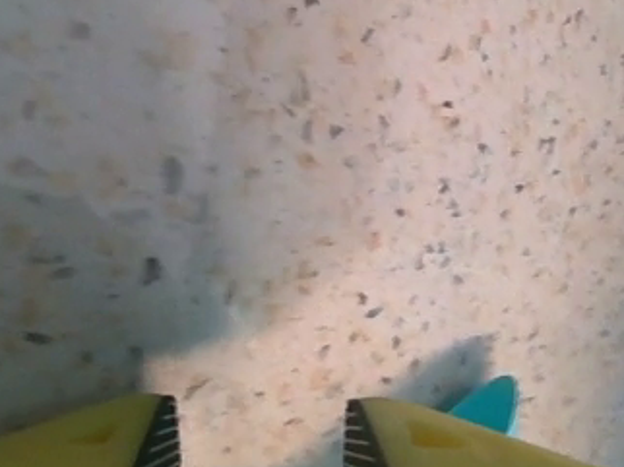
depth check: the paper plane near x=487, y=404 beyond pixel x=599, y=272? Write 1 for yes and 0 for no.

0

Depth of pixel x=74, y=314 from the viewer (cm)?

8.5

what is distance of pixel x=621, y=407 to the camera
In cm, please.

20.9

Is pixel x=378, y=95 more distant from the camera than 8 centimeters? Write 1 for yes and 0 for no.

1

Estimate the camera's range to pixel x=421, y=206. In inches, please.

4.9

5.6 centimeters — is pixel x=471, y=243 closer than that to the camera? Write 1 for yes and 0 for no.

0

